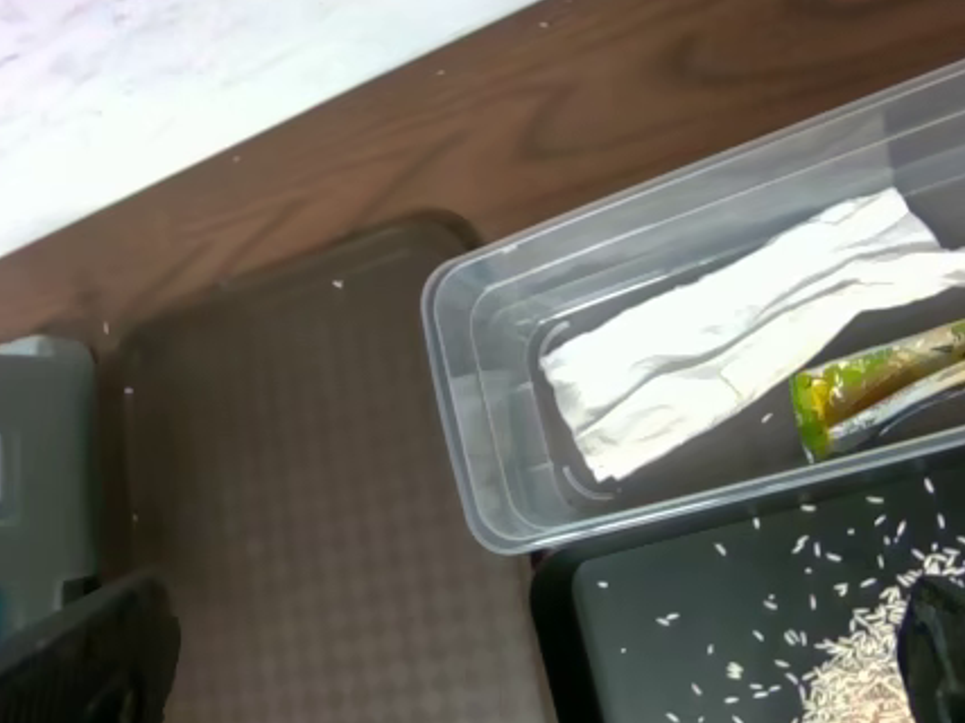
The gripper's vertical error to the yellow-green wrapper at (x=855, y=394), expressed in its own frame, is 80 millimeters down.
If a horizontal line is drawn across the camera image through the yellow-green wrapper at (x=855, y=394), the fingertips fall below it.
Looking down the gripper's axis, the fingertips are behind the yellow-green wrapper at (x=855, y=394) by 232 millimeters.
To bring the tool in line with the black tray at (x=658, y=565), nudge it right.
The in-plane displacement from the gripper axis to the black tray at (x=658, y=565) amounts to 65 millimeters right and 177 millimeters down.
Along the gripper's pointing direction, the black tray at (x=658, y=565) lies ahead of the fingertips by 229 millimeters.
